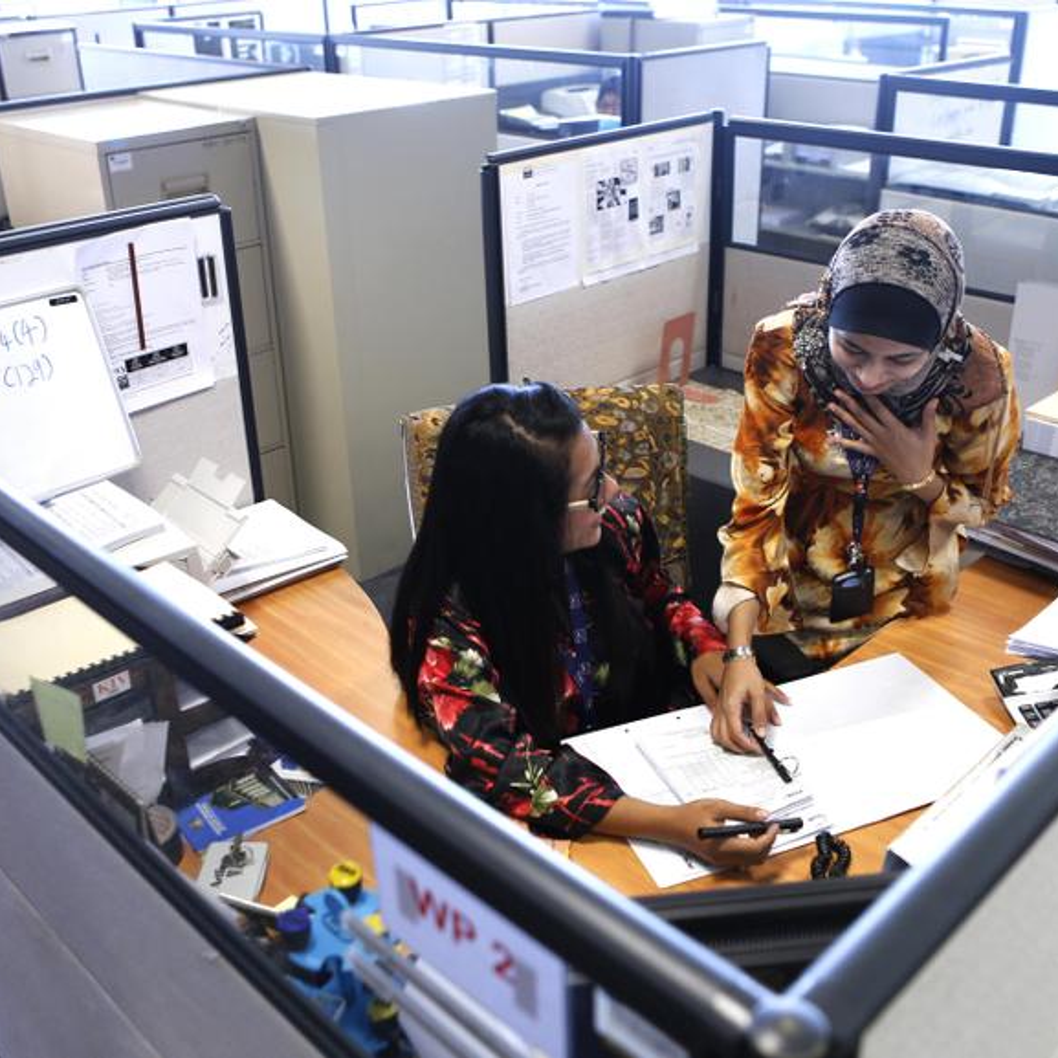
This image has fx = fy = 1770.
Query: Please compute the straight-line distance between the lanyard at [580, 650] and the black pen at [749, 827]. I need it in feet.
Result: 1.3
Query: Next, the distance between the document with table at [818, 747] and the pinned printout at [151, 310]. I need it in feet.
Result: 3.5
Query: Is the lanyard at [580, 650] further back in the scene than the black pen at [749, 827]?
Result: Yes
Query: is the camera less than 11 ft away from the document with table at [818, 747]
Result: Yes
Query: For this image, is the camera closer to the spot at [547, 448] or not, when compared with the spot at [153, 815]?
Result: No
Query: Length of the straight line joining the spot at [547, 448] and the spot at [890, 675] in feet?
Result: 1.7
Query: Which one is farther, camera-wise: the spot at [220, 461] or the spot at [890, 675]?
Result: spot at [220, 461]
Query: Tell me the distance from the viewpoint to the pinned printout at [151, 310]. I need it in feet.
Result: 7.8
